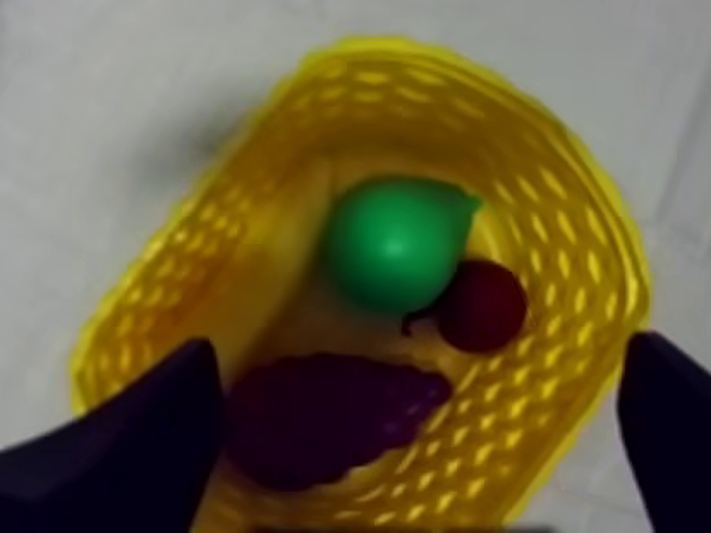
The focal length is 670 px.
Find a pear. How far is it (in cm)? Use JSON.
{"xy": [394, 239], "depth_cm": 27.8}
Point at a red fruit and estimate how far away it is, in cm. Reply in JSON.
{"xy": [483, 306], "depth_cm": 31.1}
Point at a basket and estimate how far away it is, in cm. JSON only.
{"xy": [366, 57], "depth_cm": 23.4}
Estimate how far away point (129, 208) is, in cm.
30.0
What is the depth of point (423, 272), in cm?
28.4
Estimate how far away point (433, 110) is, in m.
0.271
